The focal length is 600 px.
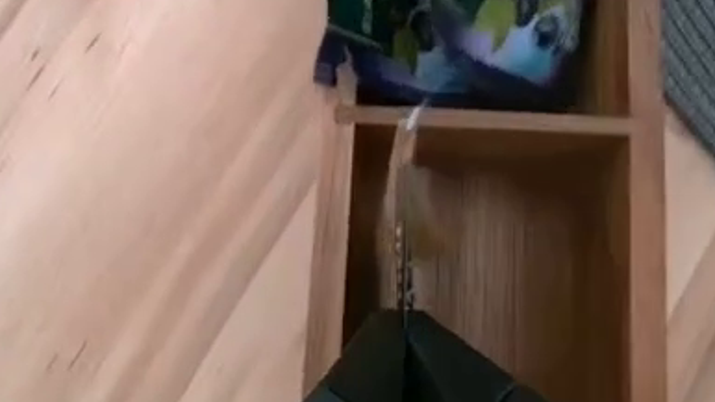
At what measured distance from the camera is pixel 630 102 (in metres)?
0.14

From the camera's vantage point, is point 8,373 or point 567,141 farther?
point 8,373

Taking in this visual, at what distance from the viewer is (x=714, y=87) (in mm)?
191

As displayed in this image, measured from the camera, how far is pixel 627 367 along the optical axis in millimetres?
128

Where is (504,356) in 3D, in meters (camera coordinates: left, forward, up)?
(-0.041, 0.165, -0.043)

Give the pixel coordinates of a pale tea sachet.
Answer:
(402, 213)

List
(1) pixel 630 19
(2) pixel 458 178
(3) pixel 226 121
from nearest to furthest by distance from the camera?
(1) pixel 630 19
(2) pixel 458 178
(3) pixel 226 121

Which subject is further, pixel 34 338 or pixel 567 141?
pixel 34 338

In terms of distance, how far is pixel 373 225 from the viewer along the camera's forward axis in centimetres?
15.2

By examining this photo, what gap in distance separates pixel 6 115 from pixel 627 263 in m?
0.18

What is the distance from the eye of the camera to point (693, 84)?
0.19 metres

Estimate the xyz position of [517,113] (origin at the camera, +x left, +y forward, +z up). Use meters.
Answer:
(-0.037, 0.140, 0.020)

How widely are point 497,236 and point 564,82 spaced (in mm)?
44

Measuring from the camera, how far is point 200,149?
188mm

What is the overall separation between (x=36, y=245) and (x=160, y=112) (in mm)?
56

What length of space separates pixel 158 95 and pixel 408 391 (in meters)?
0.14

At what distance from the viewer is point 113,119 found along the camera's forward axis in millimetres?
190

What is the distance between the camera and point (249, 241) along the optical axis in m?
0.18
